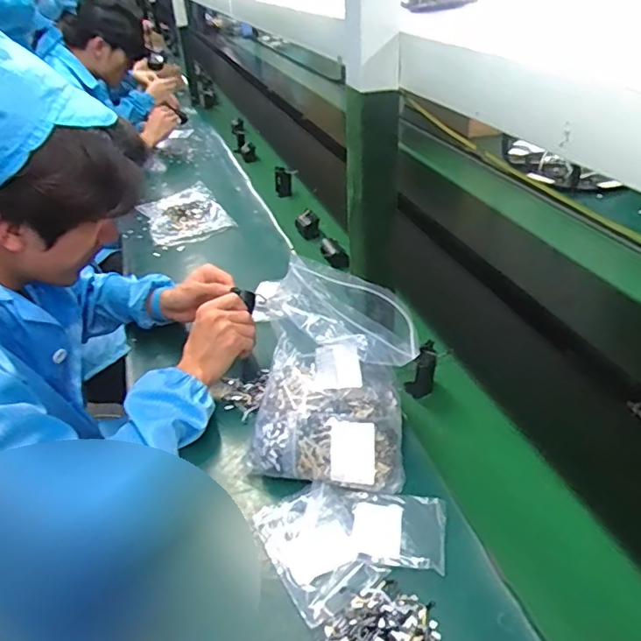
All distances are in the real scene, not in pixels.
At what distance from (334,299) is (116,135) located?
0.990 ft

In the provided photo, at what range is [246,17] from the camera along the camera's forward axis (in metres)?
1.170

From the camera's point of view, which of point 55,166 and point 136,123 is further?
point 136,123

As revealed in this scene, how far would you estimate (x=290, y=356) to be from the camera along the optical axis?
0.703 meters

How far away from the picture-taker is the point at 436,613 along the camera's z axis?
525 mm

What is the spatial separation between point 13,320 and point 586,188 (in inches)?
48.04

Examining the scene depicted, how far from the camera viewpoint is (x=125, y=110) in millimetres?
1802

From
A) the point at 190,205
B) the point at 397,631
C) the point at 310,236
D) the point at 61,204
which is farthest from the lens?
the point at 190,205

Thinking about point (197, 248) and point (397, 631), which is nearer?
point (397, 631)

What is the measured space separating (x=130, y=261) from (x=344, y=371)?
718 millimetres

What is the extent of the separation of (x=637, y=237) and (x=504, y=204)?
30.8 centimetres

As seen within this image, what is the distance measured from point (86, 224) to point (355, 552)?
0.483 m

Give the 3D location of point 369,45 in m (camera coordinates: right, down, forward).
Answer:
(0.044, -0.249, 0.502)

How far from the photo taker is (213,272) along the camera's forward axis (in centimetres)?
86.3

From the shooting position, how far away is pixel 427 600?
533mm

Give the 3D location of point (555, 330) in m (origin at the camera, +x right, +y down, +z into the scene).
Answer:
(0.362, 0.016, 0.854)

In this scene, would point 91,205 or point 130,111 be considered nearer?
point 91,205

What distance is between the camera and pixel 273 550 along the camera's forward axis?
0.590m

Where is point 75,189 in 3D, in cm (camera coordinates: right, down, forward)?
(-25.5, -13.7, 57.8)

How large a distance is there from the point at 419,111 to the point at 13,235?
0.946 meters

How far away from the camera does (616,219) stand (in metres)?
1.254

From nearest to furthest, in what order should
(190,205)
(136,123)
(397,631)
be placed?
(397,631), (190,205), (136,123)

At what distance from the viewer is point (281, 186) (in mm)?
1397
